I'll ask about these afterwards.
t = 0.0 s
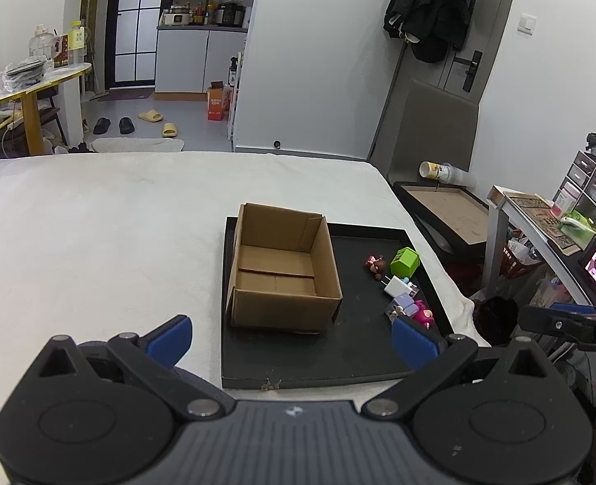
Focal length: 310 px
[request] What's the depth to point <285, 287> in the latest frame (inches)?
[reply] 21.1 in
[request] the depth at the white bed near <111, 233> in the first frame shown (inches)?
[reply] 21.9 in
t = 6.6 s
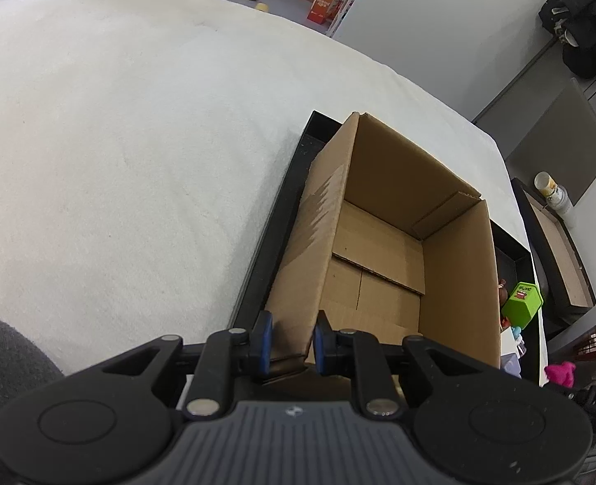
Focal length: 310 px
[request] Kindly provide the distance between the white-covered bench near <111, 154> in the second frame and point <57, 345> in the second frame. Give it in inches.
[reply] 7.0 in
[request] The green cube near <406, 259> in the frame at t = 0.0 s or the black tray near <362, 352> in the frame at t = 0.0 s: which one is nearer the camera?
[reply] the black tray
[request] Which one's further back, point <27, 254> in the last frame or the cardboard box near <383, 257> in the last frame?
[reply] the cardboard box near <383, 257> in the last frame
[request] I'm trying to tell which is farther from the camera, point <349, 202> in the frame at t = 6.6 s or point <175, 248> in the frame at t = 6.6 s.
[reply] point <349, 202> in the frame at t = 6.6 s
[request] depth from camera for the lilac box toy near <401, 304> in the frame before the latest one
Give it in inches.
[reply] 20.2 in
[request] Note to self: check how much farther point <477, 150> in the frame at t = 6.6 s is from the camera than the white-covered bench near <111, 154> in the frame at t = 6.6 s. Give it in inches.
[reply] 13.0 in
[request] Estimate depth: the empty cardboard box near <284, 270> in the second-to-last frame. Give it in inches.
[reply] 22.1 in
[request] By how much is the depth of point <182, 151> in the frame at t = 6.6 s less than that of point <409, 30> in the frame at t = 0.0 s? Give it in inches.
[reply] 34.3 in
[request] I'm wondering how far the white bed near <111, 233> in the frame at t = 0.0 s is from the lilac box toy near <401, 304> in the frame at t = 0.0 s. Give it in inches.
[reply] 23.0 in
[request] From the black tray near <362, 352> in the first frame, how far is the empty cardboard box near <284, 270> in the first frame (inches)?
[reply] 8.0 in
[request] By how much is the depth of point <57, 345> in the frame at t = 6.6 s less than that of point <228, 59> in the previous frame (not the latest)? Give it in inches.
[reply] 87.3 in
